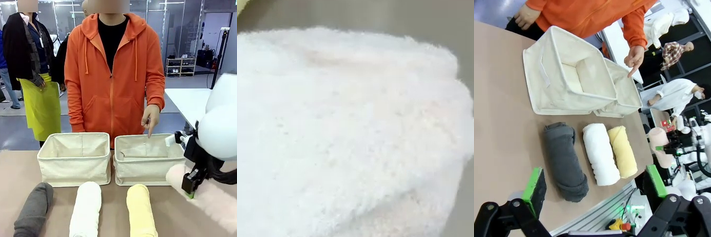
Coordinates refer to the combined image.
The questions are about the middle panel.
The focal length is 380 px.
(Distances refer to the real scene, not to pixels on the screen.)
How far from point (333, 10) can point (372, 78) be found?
193 millimetres

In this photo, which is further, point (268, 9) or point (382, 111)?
point (268, 9)

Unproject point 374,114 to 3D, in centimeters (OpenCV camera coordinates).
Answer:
(0.4, -0.1, 8.8)

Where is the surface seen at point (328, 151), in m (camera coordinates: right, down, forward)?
(-0.006, 0.007, 0.085)

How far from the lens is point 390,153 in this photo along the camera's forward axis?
8.6cm

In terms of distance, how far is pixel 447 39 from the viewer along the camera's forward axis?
281mm

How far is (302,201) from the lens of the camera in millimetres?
85

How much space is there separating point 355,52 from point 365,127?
0.022 meters

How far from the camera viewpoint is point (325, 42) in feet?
0.325

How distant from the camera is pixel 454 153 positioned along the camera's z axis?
0.093 m

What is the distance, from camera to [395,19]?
27.6 centimetres

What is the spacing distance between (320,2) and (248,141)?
200 millimetres

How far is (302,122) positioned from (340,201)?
0.020 m

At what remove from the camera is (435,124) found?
0.299 feet

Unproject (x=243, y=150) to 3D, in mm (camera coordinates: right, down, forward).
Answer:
(-27, 8, 91)

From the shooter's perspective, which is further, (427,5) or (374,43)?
(427,5)

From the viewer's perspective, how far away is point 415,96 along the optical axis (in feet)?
0.303

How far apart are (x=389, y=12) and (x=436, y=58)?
7.20 inches

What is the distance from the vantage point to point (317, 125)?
86 millimetres

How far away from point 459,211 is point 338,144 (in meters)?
0.258

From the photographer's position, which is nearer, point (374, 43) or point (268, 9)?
point (374, 43)
